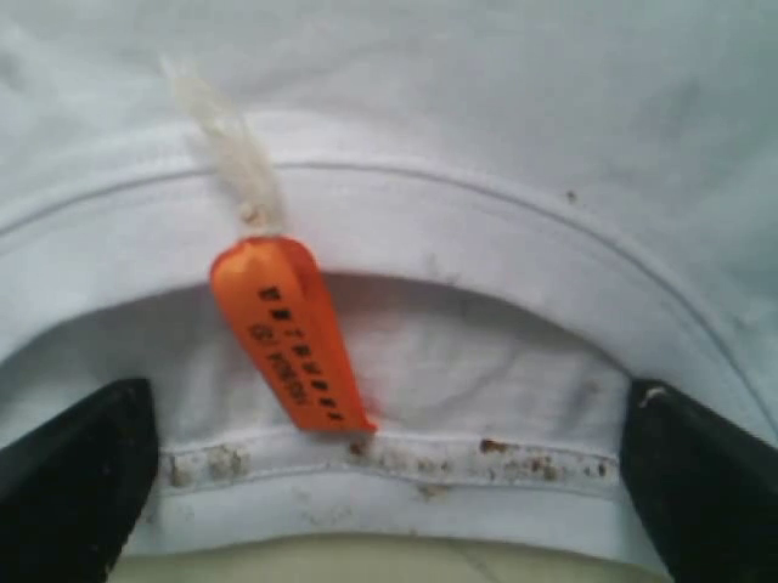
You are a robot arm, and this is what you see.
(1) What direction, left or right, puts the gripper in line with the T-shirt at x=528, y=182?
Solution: right
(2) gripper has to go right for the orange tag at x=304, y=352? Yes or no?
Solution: No
